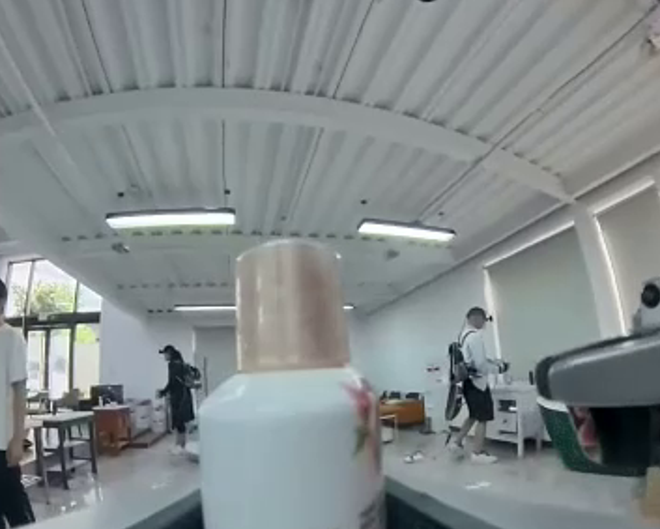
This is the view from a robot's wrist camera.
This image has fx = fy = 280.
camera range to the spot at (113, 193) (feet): 7.8
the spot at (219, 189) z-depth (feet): 8.8
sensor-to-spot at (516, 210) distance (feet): 11.3
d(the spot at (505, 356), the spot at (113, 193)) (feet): 17.4
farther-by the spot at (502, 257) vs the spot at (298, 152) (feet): 5.1
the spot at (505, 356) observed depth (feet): 12.2
